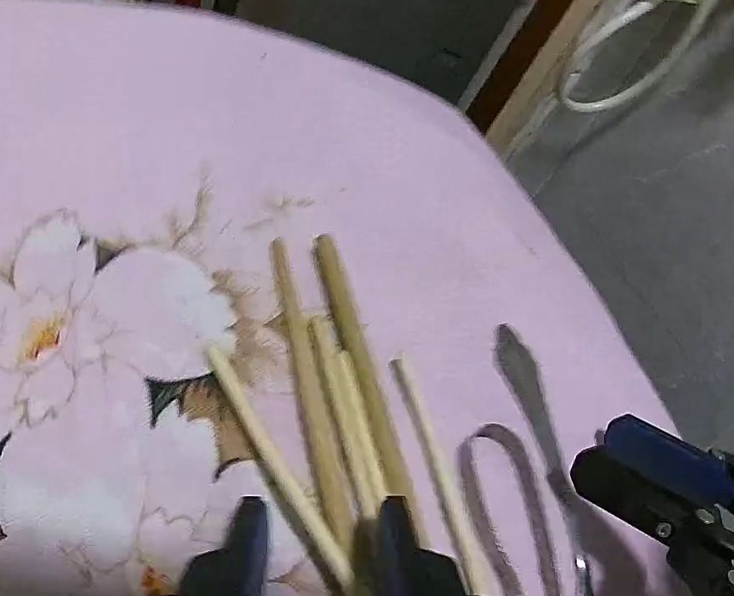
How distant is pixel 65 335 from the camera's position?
0.12 metres

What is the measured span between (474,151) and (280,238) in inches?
8.26

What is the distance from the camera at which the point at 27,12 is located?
237 mm

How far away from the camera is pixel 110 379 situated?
0.12 metres

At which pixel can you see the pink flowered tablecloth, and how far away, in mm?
[49, 105], 187 mm

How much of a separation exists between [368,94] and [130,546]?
1.010 ft

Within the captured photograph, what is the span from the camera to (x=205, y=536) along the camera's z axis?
108 mm

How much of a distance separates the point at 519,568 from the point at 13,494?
14.6 cm

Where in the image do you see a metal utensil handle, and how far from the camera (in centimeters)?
(532, 396), 19.7 centimeters

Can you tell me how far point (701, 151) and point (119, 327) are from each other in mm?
871

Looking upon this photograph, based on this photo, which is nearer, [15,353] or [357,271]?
[15,353]

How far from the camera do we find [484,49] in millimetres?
1163

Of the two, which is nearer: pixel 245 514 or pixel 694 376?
pixel 245 514

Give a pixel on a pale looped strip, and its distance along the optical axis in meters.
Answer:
(528, 478), 0.167 meters

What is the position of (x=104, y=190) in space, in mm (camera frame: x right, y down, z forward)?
(-94, -43, 167)

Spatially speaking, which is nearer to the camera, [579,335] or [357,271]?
[357,271]

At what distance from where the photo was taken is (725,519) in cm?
11.6

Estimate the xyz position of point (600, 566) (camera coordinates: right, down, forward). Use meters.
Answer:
(0.088, 0.093, 0.153)

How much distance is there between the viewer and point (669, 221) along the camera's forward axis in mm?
743

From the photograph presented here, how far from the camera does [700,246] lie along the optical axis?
69.1cm
